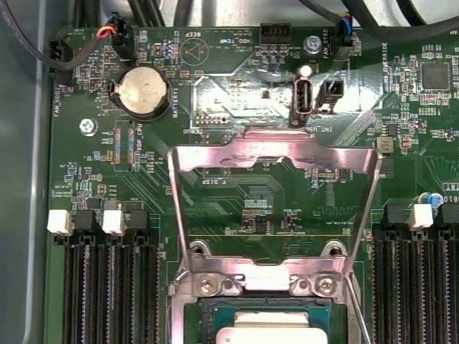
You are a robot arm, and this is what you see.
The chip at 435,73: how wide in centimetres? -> 1.2cm.
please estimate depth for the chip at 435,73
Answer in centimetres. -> 16.7cm.
